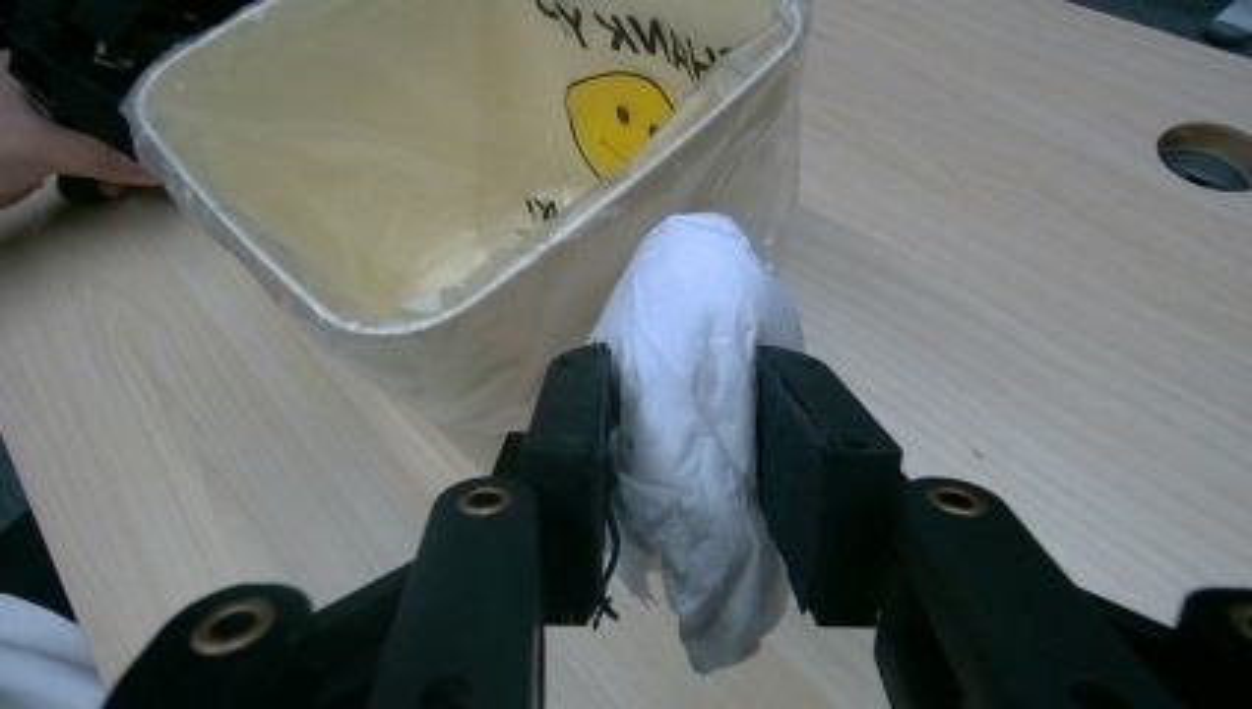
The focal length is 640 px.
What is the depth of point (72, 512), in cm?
28.4
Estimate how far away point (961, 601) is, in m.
0.055
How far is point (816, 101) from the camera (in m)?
0.370
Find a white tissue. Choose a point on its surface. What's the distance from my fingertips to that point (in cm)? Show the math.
Where the fingertips would meet: at (675, 391), depth ≈ 11.2 cm
White tissue: at (701, 305), depth ≈ 10.3 cm
Forward = object depth - fingertip depth = 10.3 - 11.2 = -0.9 cm
Right of the fingertips ≈ 0.3 cm
Down from the fingertips ≈ -1.4 cm
Total distance = sqrt(forward^2 + right^2 + down^2) = sqrt((-0.9)^2 + 0.3^2 + (-1.4)^2) = 1.7 cm
